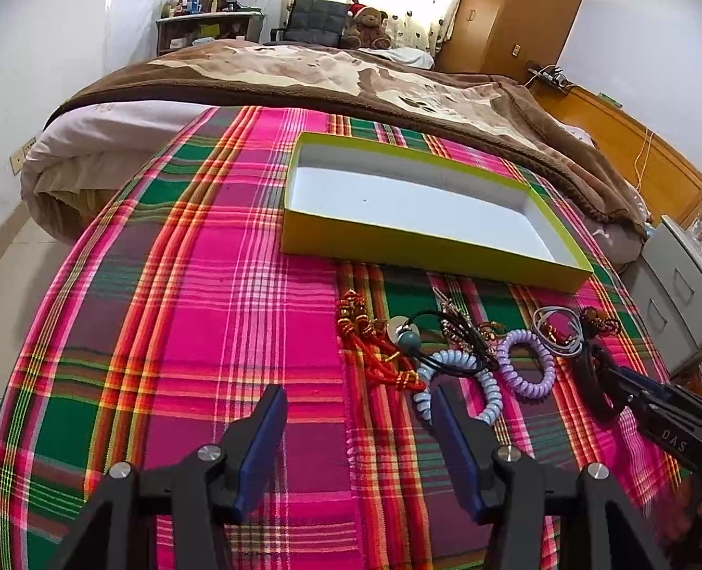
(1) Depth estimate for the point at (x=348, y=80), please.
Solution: around 35.7 inches
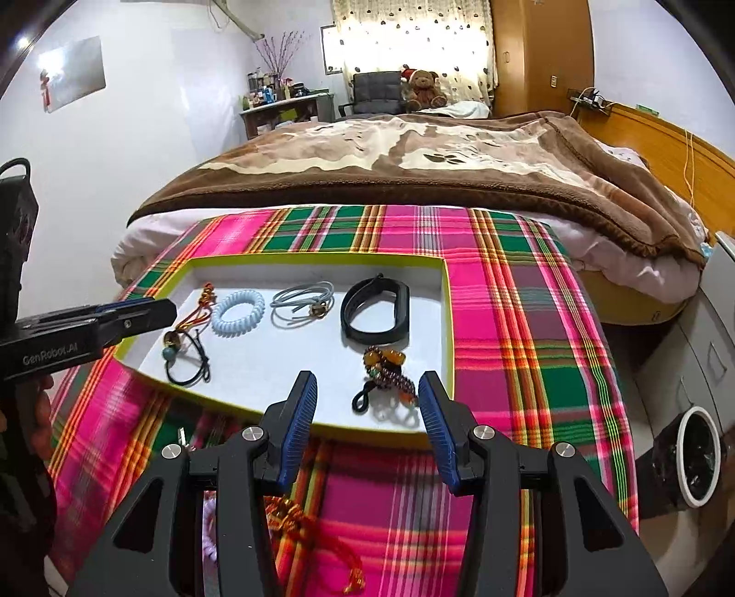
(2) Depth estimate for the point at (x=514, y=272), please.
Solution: around 10.1 inches
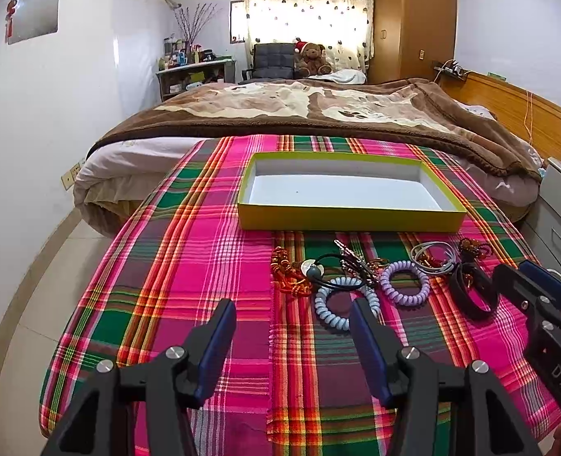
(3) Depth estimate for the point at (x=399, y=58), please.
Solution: around 61.2 inches
